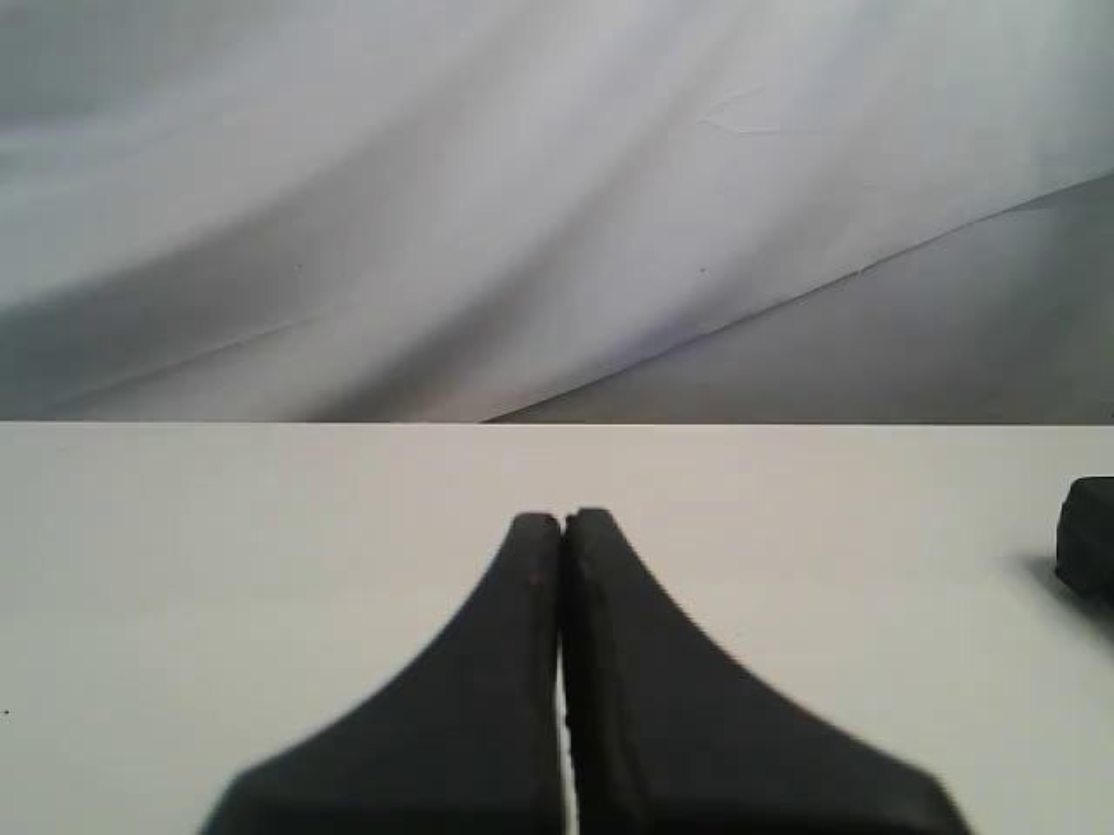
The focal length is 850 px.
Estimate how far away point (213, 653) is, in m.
0.45
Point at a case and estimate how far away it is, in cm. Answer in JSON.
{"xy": [1087, 536], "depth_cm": 45.6}
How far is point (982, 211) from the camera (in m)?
0.92
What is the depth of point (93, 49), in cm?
86.2
